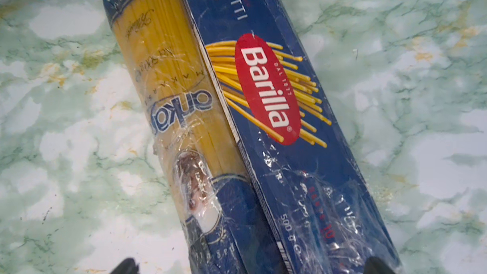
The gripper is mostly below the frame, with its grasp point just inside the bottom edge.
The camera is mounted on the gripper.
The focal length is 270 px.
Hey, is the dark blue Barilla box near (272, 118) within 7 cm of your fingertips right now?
no

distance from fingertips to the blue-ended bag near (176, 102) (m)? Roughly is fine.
~0.13 m

